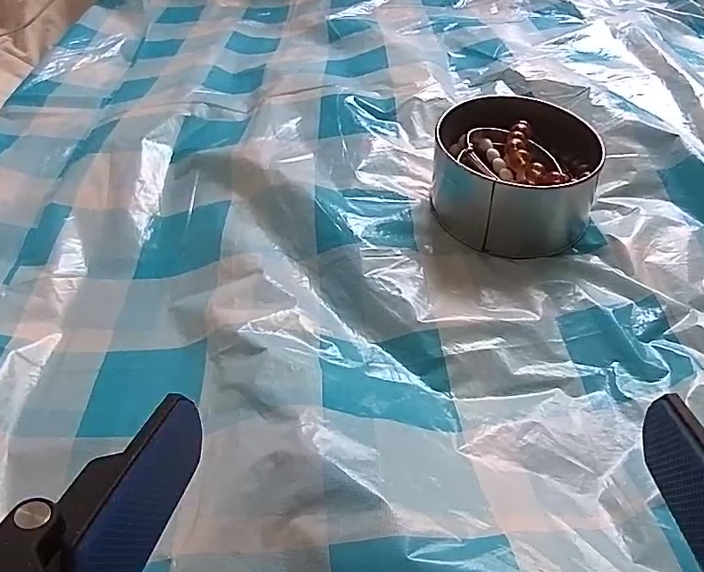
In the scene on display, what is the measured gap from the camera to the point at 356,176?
1.089ft

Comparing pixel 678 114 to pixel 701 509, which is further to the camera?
pixel 678 114

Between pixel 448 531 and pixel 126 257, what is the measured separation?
239 millimetres

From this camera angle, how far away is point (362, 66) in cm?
45.4

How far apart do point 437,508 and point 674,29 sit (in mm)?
570

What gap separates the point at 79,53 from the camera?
49.0 centimetres

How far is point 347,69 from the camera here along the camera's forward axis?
0.460 m

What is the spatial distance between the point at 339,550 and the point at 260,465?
41 mm

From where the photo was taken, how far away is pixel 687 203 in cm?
29.5

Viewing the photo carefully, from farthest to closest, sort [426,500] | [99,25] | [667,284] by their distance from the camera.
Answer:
[99,25] > [667,284] > [426,500]

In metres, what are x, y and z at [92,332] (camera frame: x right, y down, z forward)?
(-0.136, 0.026, 0.265)

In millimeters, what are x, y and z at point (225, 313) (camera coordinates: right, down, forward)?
(-60, 13, 258)

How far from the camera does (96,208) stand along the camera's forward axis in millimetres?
328

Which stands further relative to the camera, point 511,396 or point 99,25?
point 99,25

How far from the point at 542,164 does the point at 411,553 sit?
0.231m

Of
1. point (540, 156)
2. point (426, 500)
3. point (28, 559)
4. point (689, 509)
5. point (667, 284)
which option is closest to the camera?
point (28, 559)

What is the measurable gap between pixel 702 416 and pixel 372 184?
22.4 centimetres

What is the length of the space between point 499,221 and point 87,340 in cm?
22.4

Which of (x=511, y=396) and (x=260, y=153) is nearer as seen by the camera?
(x=511, y=396)

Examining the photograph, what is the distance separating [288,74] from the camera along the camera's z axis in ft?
1.451

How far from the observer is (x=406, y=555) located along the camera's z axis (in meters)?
0.150

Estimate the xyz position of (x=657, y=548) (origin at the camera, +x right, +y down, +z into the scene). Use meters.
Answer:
(0.101, 0.093, 0.153)

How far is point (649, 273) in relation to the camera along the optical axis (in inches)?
10.36
